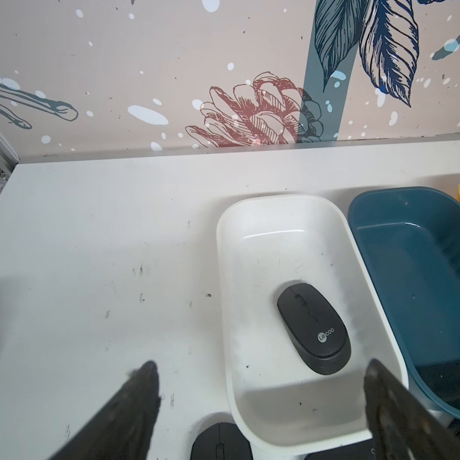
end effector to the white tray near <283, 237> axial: 11 inches
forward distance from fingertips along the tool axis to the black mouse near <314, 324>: 6 inches
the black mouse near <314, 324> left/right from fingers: right by 2 inches
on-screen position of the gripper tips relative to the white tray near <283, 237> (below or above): below
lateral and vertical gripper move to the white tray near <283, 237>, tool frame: right by 1 inch / down by 4 inches
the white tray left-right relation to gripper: right
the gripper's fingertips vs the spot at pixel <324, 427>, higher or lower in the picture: higher
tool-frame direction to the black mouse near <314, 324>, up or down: down
